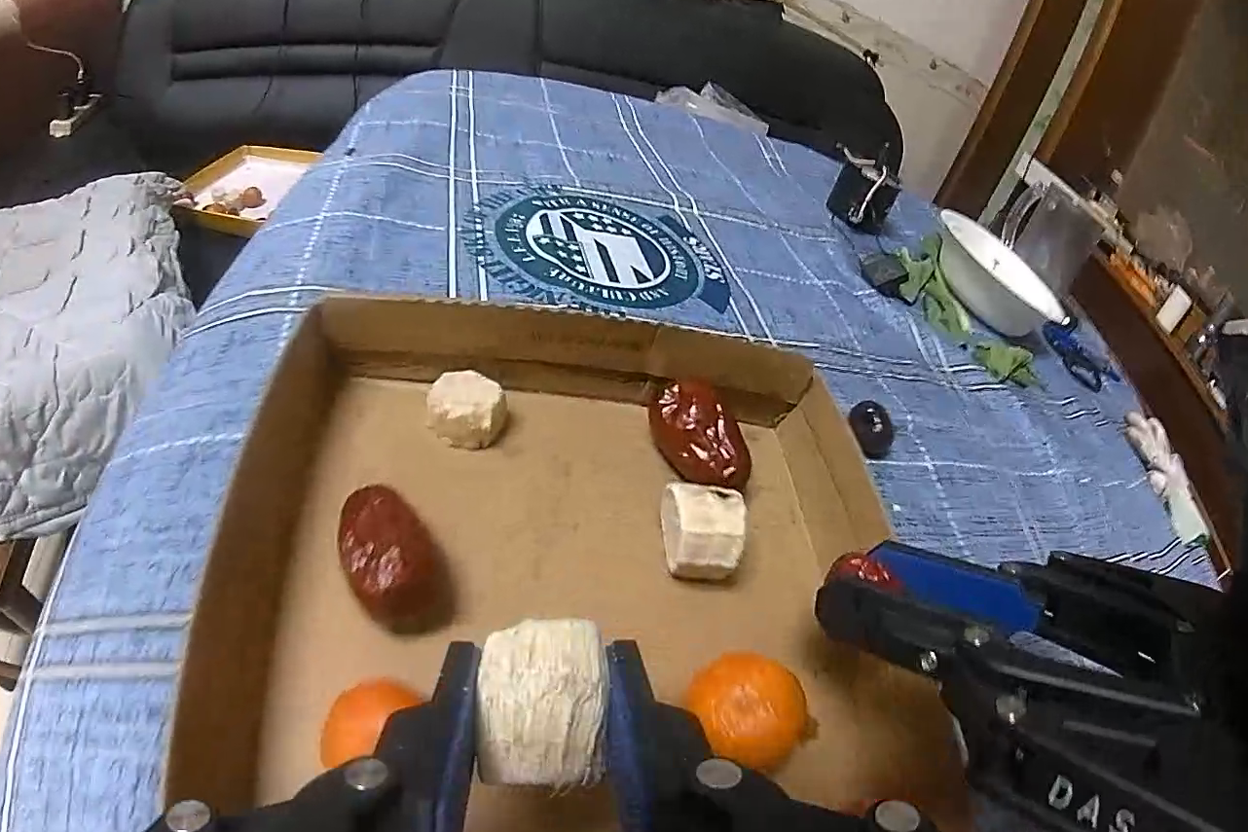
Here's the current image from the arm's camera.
(1) Of the two upright gridlines in a rule-of-thirds overlay, which one, left or right, is more distant from the wrinkled dark red date?
Solution: right
(2) Which side of the image, right or left, is nearer to the cardboard tray @ (237, 515)?
Solution: left
